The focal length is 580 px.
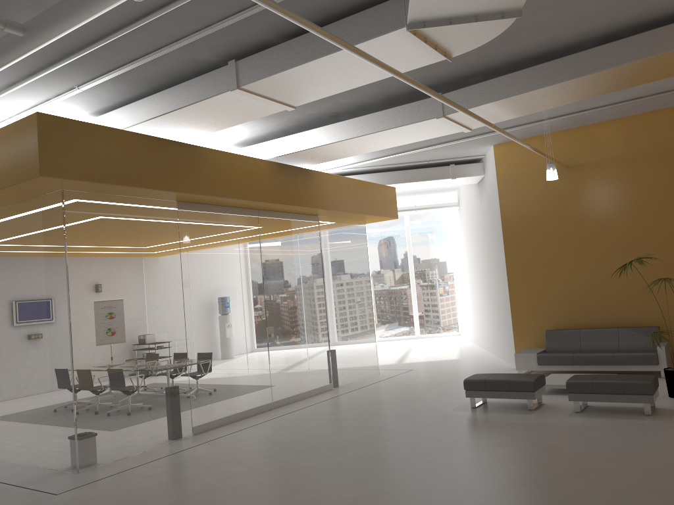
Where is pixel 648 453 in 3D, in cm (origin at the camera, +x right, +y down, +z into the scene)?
(300, 194, 562)

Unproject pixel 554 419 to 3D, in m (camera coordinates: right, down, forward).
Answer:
(2.70, 2.07, 7.26)

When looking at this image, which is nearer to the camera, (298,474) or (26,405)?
(298,474)

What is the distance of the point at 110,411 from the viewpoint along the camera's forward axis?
707cm

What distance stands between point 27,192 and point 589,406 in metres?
7.60

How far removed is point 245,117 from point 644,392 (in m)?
5.93

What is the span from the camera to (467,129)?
27.8 feet

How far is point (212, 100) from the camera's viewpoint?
6.67 meters

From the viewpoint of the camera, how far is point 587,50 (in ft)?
22.2

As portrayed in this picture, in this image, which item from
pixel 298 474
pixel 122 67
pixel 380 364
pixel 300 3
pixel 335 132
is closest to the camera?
pixel 300 3

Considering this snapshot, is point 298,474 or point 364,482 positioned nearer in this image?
point 364,482

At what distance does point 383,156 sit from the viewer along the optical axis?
39.3ft

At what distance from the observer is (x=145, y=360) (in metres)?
7.57

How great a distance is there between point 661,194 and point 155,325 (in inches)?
341

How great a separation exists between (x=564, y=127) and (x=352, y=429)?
696 cm

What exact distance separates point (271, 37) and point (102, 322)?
3925 millimetres

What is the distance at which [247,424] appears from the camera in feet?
27.9

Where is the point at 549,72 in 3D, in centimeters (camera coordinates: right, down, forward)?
(255, -217, 700)

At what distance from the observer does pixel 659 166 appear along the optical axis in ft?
33.4

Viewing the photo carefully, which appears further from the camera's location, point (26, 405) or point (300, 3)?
point (26, 405)

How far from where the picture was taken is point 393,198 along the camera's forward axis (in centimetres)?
1267

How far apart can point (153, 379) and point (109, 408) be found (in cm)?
71

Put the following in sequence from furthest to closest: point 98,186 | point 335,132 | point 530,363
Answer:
point 530,363 > point 335,132 > point 98,186
